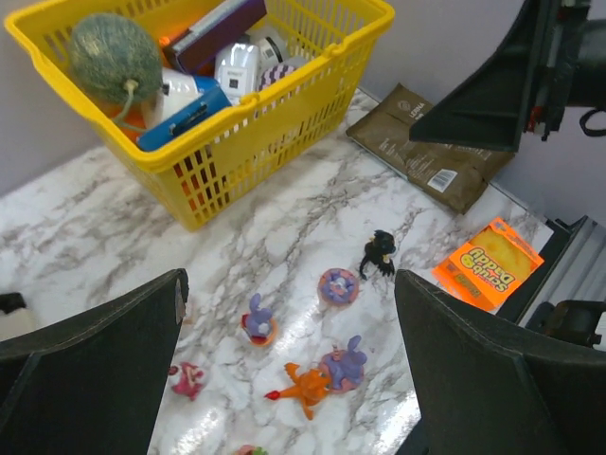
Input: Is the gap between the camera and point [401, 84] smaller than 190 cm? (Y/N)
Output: Y
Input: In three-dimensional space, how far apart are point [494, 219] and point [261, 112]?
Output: 43.1 cm
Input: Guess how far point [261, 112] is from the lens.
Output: 49.1 cm
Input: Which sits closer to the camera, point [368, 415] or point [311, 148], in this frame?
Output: Point [368, 415]
